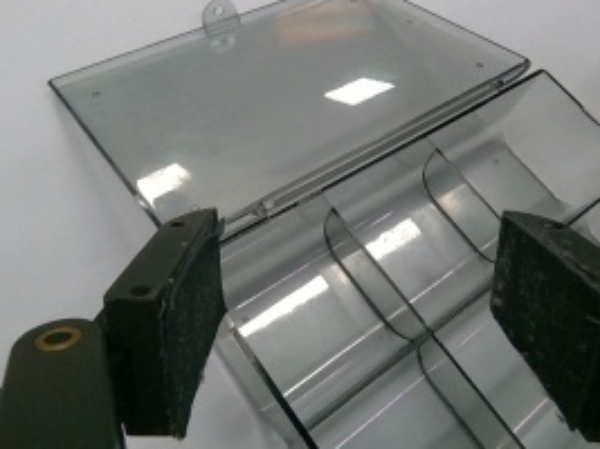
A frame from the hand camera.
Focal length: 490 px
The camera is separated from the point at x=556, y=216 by 235 mm.
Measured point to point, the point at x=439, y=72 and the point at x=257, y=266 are 153 mm apart.
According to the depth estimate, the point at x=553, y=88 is 216 mm from the camera.
